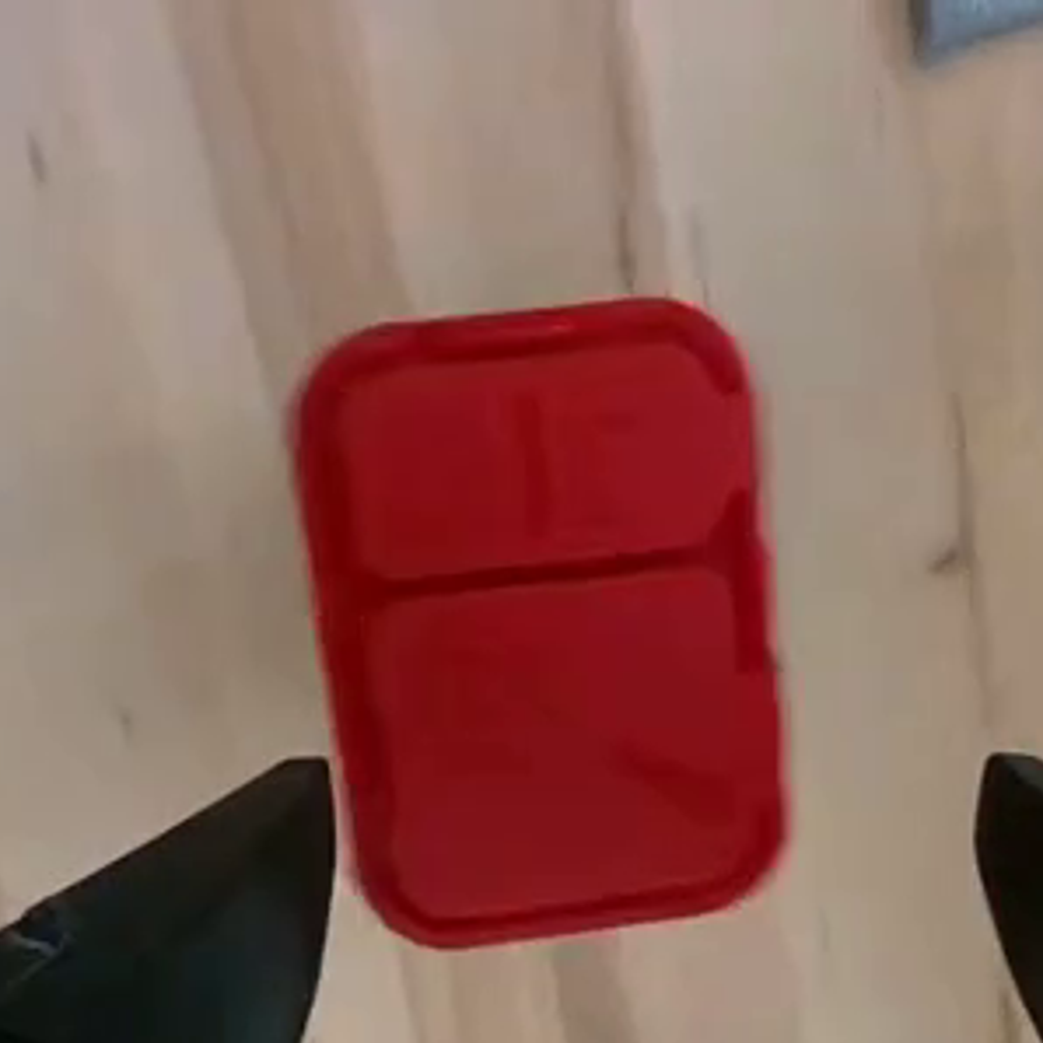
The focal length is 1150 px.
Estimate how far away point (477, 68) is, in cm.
18.7
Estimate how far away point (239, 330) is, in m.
0.190
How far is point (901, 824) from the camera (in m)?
0.211
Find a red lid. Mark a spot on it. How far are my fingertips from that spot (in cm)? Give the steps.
Where the fingertips would meet: pixel (687, 815), depth: about 10.9 cm
Red lid: pixel (530, 467), depth: about 11.6 cm
Forward = object depth - fingertip depth = 11.6 - 10.9 = 0.7 cm
Right of the fingertips: about -1.5 cm
Down from the fingertips: about -3.4 cm
Straight-line distance = sqrt(forward^2 + right^2 + down^2) = sqrt(0.7^2 + (-1.5)^2 + (-3.4)^2) = 3.8 cm
